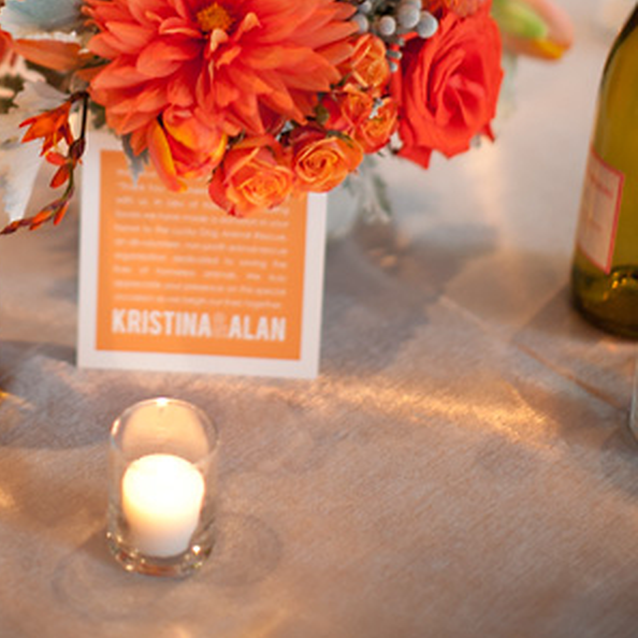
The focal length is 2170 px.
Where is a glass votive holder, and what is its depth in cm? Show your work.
Position in the image: (162, 488)
Opposite edges: (160, 574), (164, 398)
Size in pixels = √((164 - 160)² + (574 - 398)²) = 176 px
Actual size ≈ 8.2 cm
Distance = focal length · actual size / size in pixels = 2170 · 8.2 / 176 = 101.1 cm
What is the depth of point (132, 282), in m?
1.124
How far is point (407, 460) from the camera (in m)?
1.074
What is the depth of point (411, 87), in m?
1.070
